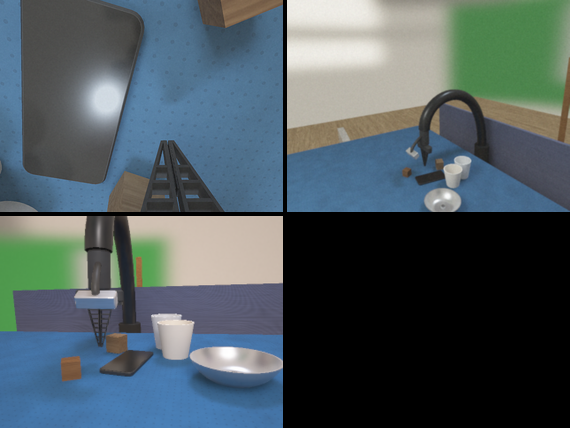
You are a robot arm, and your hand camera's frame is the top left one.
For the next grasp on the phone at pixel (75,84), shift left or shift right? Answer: Confirmed: left.
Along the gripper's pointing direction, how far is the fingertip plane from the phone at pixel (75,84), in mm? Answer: Something like 23mm.
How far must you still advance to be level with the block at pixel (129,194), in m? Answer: 0.008m more.
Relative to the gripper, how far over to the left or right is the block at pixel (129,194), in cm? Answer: I'd say 2.5cm left.
